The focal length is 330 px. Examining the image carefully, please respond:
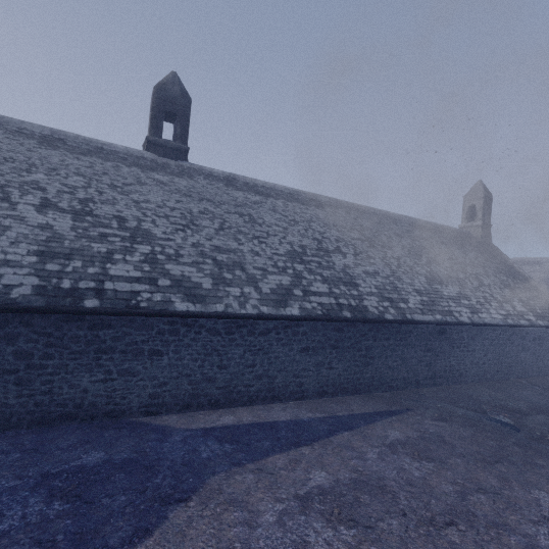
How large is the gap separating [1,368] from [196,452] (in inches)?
188

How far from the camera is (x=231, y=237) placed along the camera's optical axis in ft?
41.8

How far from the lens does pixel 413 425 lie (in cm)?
964

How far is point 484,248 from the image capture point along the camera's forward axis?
75.1 feet

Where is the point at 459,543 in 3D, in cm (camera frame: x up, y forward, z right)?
(-438, 509, 302)

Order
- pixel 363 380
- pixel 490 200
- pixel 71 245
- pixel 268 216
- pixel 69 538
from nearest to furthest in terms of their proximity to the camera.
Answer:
pixel 69 538 → pixel 71 245 → pixel 363 380 → pixel 268 216 → pixel 490 200

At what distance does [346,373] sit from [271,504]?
6.62 metres

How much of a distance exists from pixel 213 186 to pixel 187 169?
1.38 meters

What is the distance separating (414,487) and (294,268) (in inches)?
311

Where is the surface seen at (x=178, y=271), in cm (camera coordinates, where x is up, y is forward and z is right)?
(8, 1017, -293)

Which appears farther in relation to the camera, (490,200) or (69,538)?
(490,200)

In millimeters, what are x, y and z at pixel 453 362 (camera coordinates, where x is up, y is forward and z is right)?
(-4014, 14381, 8167)

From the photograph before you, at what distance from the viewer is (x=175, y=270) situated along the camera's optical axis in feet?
33.3

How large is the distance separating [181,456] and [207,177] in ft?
39.9

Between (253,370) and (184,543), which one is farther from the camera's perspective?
(253,370)

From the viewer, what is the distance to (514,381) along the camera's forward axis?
628 inches

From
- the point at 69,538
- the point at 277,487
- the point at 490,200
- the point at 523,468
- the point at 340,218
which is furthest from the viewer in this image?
the point at 490,200

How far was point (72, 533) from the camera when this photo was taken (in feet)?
16.1

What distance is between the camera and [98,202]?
37.1 ft

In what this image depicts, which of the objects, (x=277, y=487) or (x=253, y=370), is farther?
(x=253, y=370)

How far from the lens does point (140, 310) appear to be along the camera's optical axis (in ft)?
28.3

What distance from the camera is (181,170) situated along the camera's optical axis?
49.7 feet

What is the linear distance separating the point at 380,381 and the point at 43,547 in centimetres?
1078
